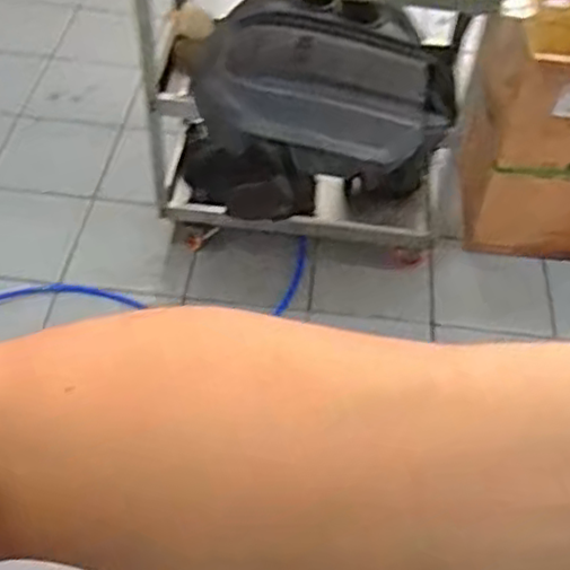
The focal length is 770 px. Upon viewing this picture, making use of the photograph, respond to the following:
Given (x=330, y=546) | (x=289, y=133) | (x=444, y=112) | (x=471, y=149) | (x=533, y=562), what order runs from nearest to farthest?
(x=533, y=562) → (x=330, y=546) → (x=289, y=133) → (x=444, y=112) → (x=471, y=149)

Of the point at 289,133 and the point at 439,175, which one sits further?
the point at 439,175

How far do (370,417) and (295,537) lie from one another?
47mm

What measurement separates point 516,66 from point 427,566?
1752 millimetres

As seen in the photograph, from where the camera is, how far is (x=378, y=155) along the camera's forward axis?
1.555m

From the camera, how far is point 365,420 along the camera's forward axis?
0.213 metres

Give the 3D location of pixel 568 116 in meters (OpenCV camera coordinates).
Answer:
(0.673, -0.400, 1.785)

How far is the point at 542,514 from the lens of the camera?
0.188 metres

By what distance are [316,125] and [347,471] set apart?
59.12 inches

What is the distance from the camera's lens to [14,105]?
2.499 metres

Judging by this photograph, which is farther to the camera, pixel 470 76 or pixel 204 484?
pixel 470 76

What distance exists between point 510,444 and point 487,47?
5.780 feet

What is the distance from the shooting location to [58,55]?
2610mm

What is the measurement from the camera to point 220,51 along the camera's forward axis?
5.732 ft

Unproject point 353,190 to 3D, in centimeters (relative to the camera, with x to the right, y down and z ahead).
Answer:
(18.3, -25.1, 202.7)

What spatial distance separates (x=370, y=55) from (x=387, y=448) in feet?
5.408

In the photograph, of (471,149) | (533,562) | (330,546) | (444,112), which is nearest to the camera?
(533,562)

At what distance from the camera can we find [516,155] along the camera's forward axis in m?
1.851

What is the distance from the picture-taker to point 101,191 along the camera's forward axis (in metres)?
2.267

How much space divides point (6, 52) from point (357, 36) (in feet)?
4.495

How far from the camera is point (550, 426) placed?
0.621 ft

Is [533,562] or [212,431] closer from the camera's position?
[533,562]

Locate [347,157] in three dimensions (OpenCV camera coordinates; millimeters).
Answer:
(129, -263, 1578)
